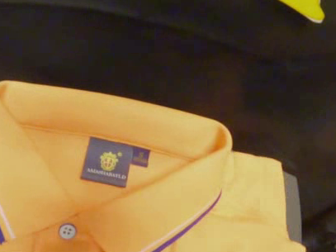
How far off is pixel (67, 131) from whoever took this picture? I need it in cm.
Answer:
21.3
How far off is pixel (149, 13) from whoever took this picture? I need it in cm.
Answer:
50.2
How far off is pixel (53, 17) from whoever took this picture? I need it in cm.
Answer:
47.7
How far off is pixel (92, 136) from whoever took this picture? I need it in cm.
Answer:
21.9
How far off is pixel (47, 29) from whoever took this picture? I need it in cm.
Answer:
50.1
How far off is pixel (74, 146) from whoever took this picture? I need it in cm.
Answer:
20.7
